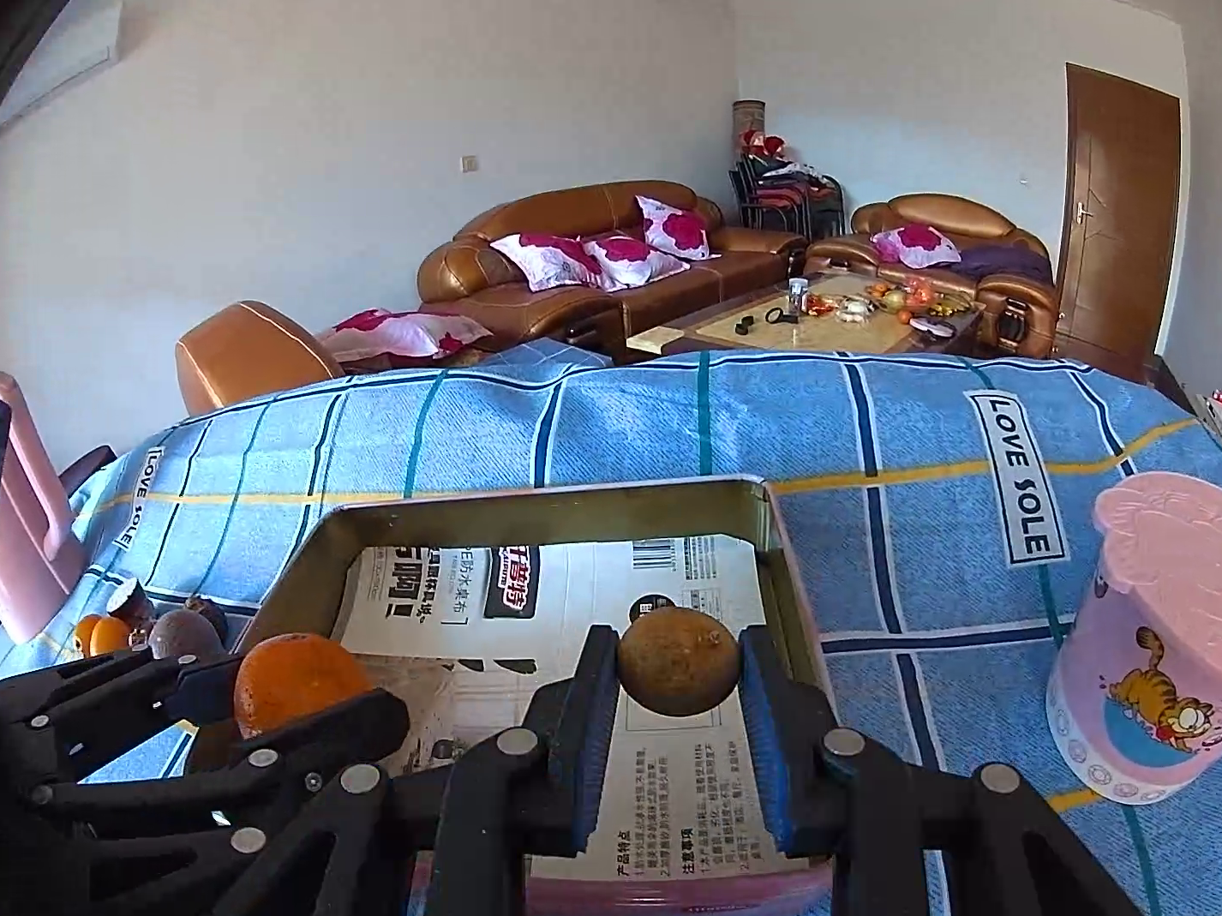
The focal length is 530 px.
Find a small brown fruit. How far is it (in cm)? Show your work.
Position in the image: (679, 658)
Endpoints: (617, 661), (739, 661)
Span in pixels = 739 − 617 = 122 px
Actual span ≈ 2.7 cm
Depth = focal length × actual span ÷ span in pixels = 530 × 2.7 ÷ 122 = 11.7 cm
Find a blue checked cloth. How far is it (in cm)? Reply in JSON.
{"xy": [936, 635], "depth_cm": 19.1}
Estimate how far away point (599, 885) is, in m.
0.089
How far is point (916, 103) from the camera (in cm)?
267.5
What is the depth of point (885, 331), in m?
1.448
